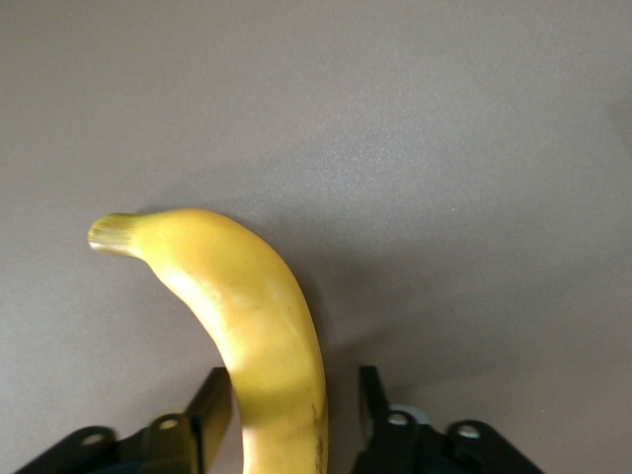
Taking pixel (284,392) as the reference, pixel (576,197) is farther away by 2.1 centimeters.
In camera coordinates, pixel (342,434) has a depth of 16.9 centimeters.
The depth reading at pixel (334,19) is 15.9 centimeters.
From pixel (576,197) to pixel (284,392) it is 14.0 centimeters.
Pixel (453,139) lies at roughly 15.9 centimeters from the camera.
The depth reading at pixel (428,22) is 15.7 centimeters.
